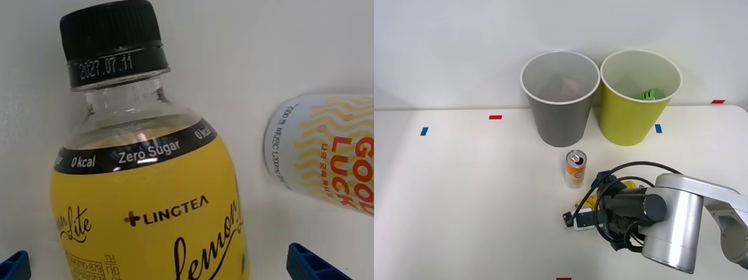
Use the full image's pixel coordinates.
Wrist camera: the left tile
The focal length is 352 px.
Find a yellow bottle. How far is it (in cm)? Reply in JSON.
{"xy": [161, 263], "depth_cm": 9.6}
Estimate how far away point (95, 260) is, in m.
0.099
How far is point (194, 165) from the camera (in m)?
0.097
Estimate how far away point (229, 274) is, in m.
0.106
